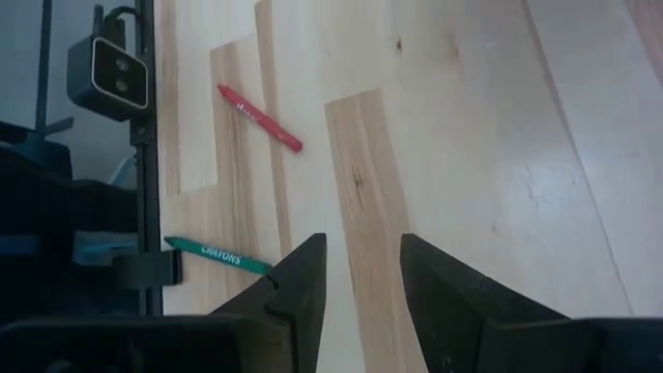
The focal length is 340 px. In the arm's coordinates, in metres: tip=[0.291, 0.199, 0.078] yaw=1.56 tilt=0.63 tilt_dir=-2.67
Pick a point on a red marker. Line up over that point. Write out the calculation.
Red marker: pixel (267, 123)
Where the gripper would land: (400, 249)
Error right in the picture ≈ -0.087 m
Error up in the picture ≈ 0.086 m
Picture right, in the arm's axes = (cos(yaw), sin(yaw)) = (cos(1.56), sin(1.56)) = (0.011, 1.000)
Picture up, in the arm's axes = (-sin(yaw), cos(yaw)) = (-1.000, 0.011)
Move = error right × picture right + error up × picture up = -0.087 × (0.011, 1.000) + 0.086 × (-1.000, 0.011) = (-0.087, -0.086) m
Target = tip + move = (0.291, 0.199) + (-0.087, -0.086) = (0.204, 0.113) m
Distance to move = √((-0.087)² + (-0.086)²) = 0.122 m
Lined up before moving (within 0.02 m)? 0.122 ≥ 0.02, so no
